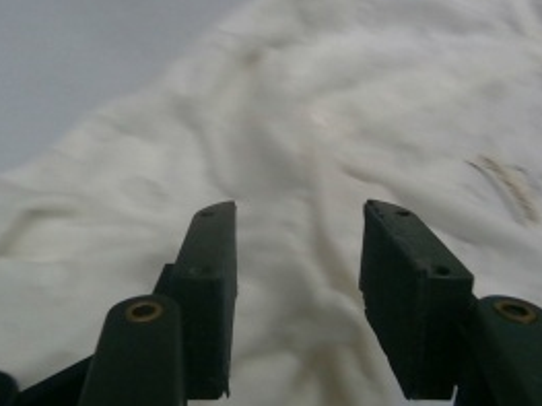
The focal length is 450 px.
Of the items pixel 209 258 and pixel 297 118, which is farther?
pixel 297 118

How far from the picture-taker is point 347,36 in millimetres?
247

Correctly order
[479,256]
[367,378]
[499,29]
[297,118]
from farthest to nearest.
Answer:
[499,29] > [297,118] > [479,256] > [367,378]

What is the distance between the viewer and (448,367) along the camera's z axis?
7.6cm

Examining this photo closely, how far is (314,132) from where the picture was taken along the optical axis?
0.705 ft

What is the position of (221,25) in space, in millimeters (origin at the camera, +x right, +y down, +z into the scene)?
(-27, -96, 242)

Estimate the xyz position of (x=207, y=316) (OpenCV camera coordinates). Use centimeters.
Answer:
(-1.1, 1.9, 7.4)

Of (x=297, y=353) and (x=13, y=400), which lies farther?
(x=297, y=353)

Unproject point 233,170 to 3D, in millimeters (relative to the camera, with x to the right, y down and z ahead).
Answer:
(-17, -15, 202)

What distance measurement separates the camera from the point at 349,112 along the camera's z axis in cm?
22.3

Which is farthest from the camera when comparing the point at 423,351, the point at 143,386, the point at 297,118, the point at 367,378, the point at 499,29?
the point at 499,29

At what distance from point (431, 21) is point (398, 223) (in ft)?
0.68

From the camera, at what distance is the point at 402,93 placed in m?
0.23

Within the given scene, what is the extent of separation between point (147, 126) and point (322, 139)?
0.08 m

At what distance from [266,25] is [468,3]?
12.3 cm

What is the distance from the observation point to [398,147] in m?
0.22

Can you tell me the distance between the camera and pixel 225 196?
19.5cm

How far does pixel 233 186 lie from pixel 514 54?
17.7 centimetres

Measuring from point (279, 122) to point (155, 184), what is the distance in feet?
0.22

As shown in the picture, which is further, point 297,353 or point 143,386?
point 297,353

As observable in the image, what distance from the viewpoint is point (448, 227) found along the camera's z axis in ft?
0.65

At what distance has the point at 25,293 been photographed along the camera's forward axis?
0.17 m
